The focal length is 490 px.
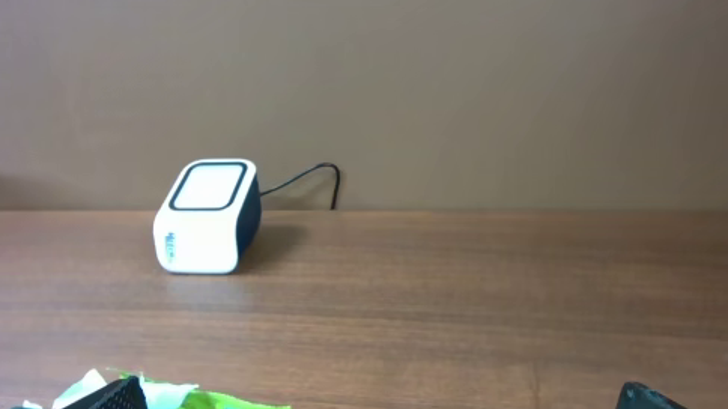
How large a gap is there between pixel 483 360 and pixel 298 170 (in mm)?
361

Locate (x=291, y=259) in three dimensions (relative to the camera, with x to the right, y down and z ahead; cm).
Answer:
(-7.8, 6.0, 52.7)

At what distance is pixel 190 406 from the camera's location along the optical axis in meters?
0.279

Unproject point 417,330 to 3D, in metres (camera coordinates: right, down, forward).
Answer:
(0.045, 0.105, 0.404)

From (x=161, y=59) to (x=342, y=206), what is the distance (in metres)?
0.283

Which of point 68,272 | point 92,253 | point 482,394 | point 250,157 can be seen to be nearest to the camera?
point 482,394

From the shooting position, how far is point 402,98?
579mm

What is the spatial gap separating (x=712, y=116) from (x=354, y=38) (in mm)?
413

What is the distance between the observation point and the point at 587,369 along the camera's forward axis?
0.349 m

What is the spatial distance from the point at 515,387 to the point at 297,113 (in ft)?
1.332

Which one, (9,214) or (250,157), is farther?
(9,214)

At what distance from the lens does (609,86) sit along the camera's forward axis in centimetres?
54.1

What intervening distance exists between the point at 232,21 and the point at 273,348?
1.244 feet

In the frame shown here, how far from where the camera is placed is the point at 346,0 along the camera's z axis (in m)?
0.545

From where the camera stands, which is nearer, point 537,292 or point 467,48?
point 537,292

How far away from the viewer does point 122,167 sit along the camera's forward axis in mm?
671

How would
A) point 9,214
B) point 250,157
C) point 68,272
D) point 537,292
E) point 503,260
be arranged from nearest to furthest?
point 537,292 → point 503,260 → point 68,272 → point 250,157 → point 9,214

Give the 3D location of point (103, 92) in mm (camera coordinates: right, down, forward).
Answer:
(-329, -141, 631)

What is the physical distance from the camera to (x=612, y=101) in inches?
21.49

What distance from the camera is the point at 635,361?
35.2cm

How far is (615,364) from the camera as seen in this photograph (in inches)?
13.78

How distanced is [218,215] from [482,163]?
314 millimetres
